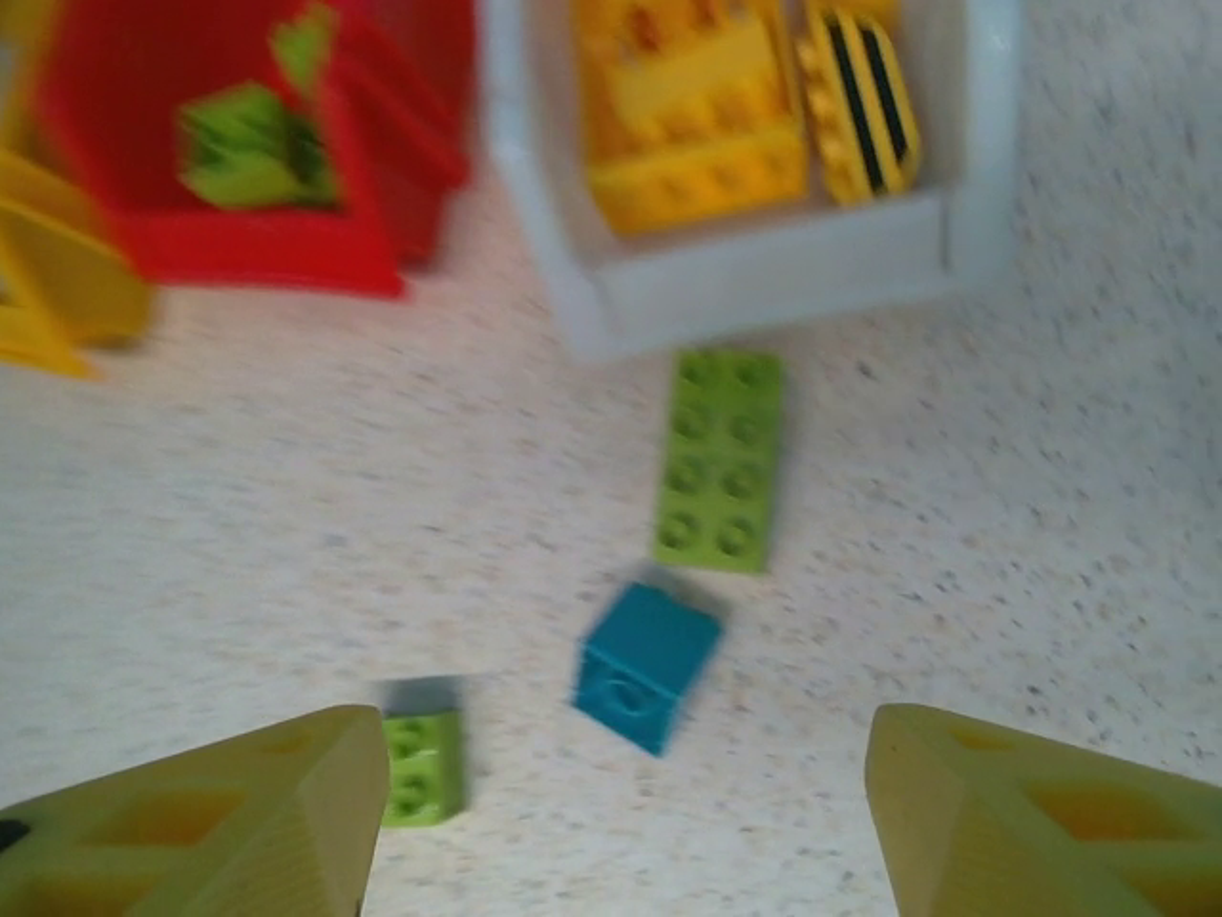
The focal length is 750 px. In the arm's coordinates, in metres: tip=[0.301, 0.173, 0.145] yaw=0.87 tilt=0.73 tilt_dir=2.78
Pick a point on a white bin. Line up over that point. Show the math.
White bin: at (766, 268)
Going straight down, the gripper lands at: (753, 680)
Offset right in the image ≈ 0.013 m
Offset up in the image ≈ 0.108 m
Image right, in the arm's axes = (cos(yaw), sin(yaw)) = (cos(0.87), sin(0.87)) = (0.645, 0.764)
Image up, in the arm's axes = (-sin(yaw), cos(yaw)) = (-0.764, 0.645)
Move = offset right × image right + offset up × image up = 0.013 × (0.645, 0.764) + 0.108 × (-0.764, 0.645) = (-0.074, 0.080) m
Goal = tip + move = (0.301, 0.173) + (-0.074, 0.080) = (0.227, 0.253) m
Length of the move = √((-0.074)² + 0.080²) = 0.109 m
Lined up before moving (within 0.02 m)? 0.109 ≥ 0.02, so no
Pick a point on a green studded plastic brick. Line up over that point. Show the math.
Green studded plastic brick: at (722, 438)
Going straight down, the gripper lands at: (753, 680)
Offset right in the image ≈ -0.003 m
Offset up in the image ≈ 0.068 m
Image right, in the arm's axes = (cos(yaw), sin(yaw)) = (cos(0.87), sin(0.87)) = (0.645, 0.764)
Image up, in the arm's axes = (-sin(yaw), cos(yaw)) = (-0.764, 0.645)
Move = offset right × image right + offset up × image up = -0.003 × (0.645, 0.764) + 0.068 × (-0.764, 0.645) = (-0.054, 0.042) m
Goal = tip + move = (0.301, 0.173) + (-0.054, 0.042) = (0.247, 0.215) m
Length of the move = √((-0.054)² + 0.042²) = 0.068 m
Lined up before moving (within 0.02 m)? 0.068 ≥ 0.02, so no
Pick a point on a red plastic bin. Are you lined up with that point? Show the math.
Red plastic bin: at (128, 58)
Going straight down, the gripper lands at: (753, 680)
Offset right in the image ≈ -0.199 m
Offset up in the image ≈ 0.210 m
Image right, in the arm's axes = (cos(yaw), sin(yaw)) = (cos(0.87), sin(0.87)) = (0.645, 0.764)
Image up, in the arm's axes = (-sin(yaw), cos(yaw)) = (-0.764, 0.645)
Move = offset right × image right + offset up × image up = -0.199 × (0.645, 0.764) + 0.210 × (-0.764, 0.645) = (-0.289, -0.017) m
Goal = tip + move = (0.301, 0.173) + (-0.289, -0.017) = (0.012, 0.156) m
Length of the move = √((-0.289)² + (-0.017)²) = 0.289 m
Lined up (within 0.02 m)? 0.289 ≥ 0.02, so no
